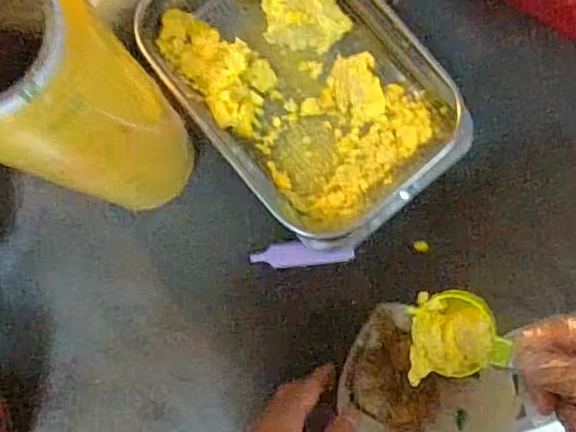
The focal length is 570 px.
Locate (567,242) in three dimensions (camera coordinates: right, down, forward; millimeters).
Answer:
(284, 26, 569)

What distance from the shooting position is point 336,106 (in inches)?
22.98

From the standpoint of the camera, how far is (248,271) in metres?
0.575

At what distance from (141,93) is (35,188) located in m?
0.182

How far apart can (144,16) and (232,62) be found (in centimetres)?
8.9

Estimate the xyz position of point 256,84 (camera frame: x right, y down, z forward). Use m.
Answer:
(-0.031, -0.134, 0.584)

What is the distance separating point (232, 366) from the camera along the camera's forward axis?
576 millimetres

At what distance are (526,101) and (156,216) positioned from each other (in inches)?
15.49

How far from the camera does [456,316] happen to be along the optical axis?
377 millimetres

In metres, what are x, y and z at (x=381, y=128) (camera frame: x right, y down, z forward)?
(0.095, -0.089, 0.577)

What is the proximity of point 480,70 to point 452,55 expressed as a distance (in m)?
0.035

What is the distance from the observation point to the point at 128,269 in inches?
23.06

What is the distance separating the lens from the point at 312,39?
589mm

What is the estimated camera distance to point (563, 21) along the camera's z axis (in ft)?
1.826

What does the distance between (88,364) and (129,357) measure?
40 mm

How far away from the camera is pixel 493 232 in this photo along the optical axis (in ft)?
1.909

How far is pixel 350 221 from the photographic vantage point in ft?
1.761

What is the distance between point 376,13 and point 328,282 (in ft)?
0.892
